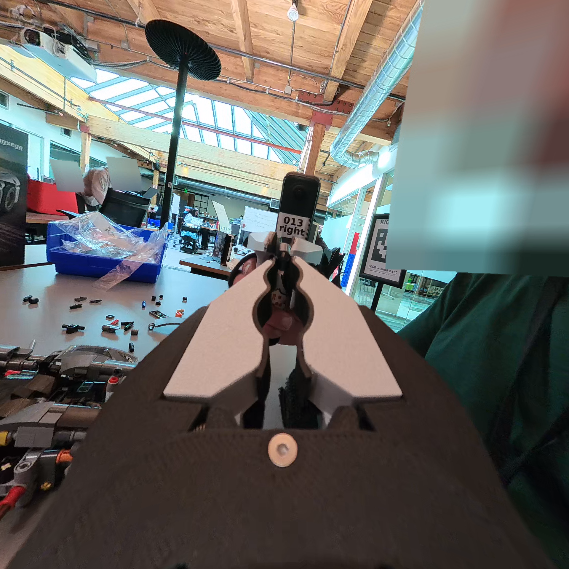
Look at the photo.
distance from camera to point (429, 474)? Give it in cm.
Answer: 4.6 cm
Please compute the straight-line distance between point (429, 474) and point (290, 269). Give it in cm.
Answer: 10.5 cm
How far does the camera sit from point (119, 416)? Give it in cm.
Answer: 5.9 cm
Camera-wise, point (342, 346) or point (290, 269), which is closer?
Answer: point (342, 346)
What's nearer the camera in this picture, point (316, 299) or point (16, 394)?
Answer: point (316, 299)
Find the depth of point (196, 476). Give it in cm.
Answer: 4.5 cm
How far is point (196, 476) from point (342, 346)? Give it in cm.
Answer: 5.0 cm
